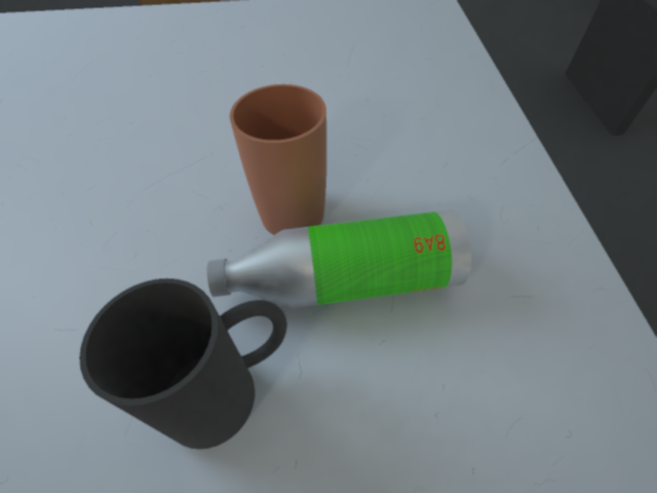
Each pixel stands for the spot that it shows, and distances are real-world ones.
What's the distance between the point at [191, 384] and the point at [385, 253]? 16.3 cm.
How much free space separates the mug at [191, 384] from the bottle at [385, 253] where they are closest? 2.7 cm.
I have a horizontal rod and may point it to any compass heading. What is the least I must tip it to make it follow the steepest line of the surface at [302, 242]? 2°.
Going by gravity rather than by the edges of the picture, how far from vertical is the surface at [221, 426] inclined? 0°.
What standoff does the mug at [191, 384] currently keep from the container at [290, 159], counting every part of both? 10.6 cm.
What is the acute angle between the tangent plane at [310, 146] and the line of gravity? 0°.
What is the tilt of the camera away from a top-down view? 36°.
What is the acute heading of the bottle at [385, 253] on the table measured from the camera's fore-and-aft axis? 84°.
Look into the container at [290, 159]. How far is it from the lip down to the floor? 11.7 cm.
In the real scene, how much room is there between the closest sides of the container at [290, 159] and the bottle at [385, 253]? 2.0 cm.
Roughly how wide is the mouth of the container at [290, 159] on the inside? 6.9 cm.
